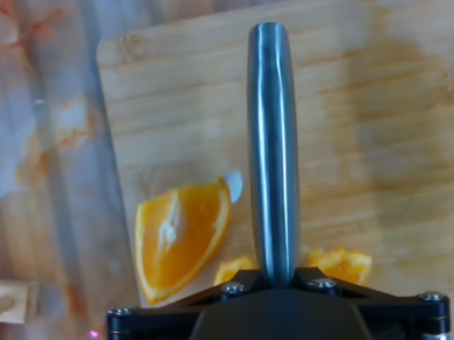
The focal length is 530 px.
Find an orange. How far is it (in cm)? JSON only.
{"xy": [183, 237], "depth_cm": 27.1}
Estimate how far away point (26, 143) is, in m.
0.32
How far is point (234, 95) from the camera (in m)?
0.31
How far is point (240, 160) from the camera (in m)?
0.30
